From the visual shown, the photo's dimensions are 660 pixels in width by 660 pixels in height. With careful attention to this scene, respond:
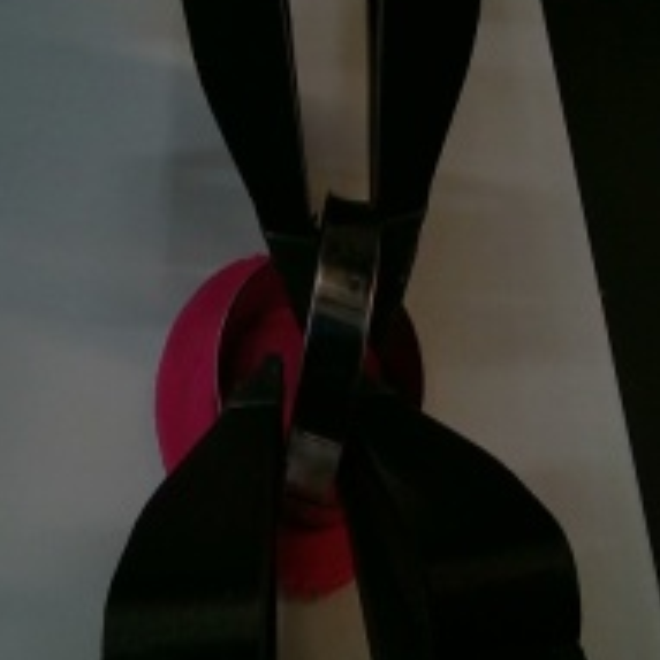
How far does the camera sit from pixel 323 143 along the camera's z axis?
0.519 feet

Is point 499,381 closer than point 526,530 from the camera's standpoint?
No

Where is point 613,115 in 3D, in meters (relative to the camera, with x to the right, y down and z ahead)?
(0.092, -0.052, 0.179)

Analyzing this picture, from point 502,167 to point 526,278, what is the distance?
2.7 centimetres

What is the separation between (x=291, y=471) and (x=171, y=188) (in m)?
0.079

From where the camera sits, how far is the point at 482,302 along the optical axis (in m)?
0.156

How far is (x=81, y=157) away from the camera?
144mm

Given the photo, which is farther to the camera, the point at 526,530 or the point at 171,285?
the point at 171,285

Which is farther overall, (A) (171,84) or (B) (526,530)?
(A) (171,84)

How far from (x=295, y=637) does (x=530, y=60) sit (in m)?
0.149

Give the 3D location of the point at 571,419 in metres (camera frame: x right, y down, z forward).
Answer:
(0.068, 0.019, 0.154)

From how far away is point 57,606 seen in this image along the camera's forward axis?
0.120 metres

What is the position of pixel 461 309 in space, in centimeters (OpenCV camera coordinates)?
(3.7, -0.4, 15.5)

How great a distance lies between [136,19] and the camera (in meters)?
0.155

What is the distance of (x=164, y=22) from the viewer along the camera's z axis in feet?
0.515

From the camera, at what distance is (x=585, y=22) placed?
185 mm

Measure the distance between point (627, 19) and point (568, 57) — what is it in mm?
27

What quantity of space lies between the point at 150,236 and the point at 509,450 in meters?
0.106

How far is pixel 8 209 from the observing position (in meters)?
0.137

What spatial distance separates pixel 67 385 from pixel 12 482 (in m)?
0.021

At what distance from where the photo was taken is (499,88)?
0.173m
